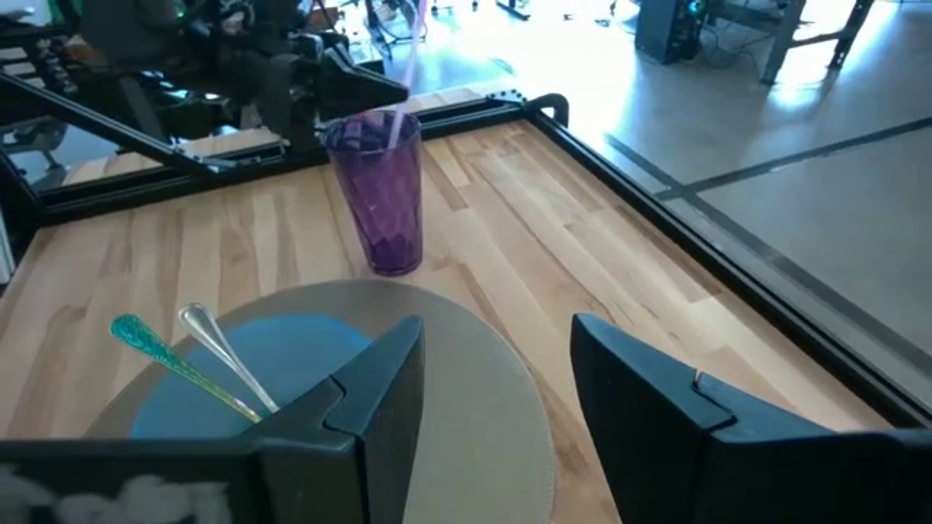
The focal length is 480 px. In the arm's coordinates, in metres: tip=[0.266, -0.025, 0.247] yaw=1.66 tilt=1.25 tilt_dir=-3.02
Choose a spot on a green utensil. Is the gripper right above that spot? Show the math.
Green utensil: pixel (131, 329)
Going straight down, the gripper lands: below the picture
Gap right in the picture ≈ -0.271 m
Gap up in the picture ≈ 0.162 m
Picture right, in the arm's axes = (cos(yaw), sin(yaw)) = (cos(1.66), sin(1.66)) = (-0.089, 0.996)
Picture up, in the arm's axes = (-sin(yaw), cos(yaw)) = (-0.996, -0.089)
Move = gap right · picture right + gap up · picture up = -0.271 · (-0.089, 0.996) + 0.162 · (-0.996, -0.089) = (-0.137, -0.284) m
New position = tip + move = (0.266, -0.025) + (-0.137, -0.284) = (0.129, -0.309) m
Distance to move = √((-0.137)² + (-0.284)²) = 0.315 m
Lined up (within 0.02 m)? 0.315 ≥ 0.02, so no
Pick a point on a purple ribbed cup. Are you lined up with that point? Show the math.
Purple ribbed cup: pixel (376, 169)
Going straight down, the gripper lands: below the picture
Gap right in the picture ≈ -0.098 m
Gap up in the picture ≈ 0.304 m
Picture right, in the arm's axes = (cos(yaw), sin(yaw)) = (cos(1.66), sin(1.66)) = (-0.089, 0.996)
Picture up, in the arm's axes = (-sin(yaw), cos(yaw)) = (-0.996, -0.089)
Move = gap right · picture right + gap up · picture up = -0.098 · (-0.089, 0.996) + 0.304 · (-0.996, -0.089) = (-0.294, -0.125) m
New position = tip + move = (0.266, -0.025) + (-0.294, -0.125) = (-0.028, -0.150) m
Distance to move = √((-0.294)² + (-0.125)²) = 0.319 m
Lined up (within 0.02 m)? 0.319 ≥ 0.02, so no
